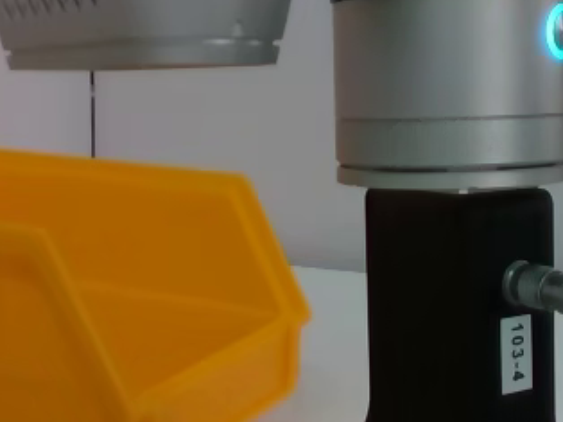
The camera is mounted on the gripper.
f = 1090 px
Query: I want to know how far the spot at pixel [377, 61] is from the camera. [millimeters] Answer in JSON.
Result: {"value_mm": 228}
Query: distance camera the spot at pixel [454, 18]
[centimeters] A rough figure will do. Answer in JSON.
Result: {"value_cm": 22}
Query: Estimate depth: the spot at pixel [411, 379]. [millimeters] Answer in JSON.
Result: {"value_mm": 249}
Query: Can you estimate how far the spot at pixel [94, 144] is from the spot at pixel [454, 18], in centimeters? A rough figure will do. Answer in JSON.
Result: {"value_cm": 69}
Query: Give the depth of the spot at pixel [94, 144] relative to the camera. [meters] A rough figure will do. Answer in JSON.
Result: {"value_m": 0.89}
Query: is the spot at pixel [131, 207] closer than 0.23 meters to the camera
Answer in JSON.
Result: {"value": false}
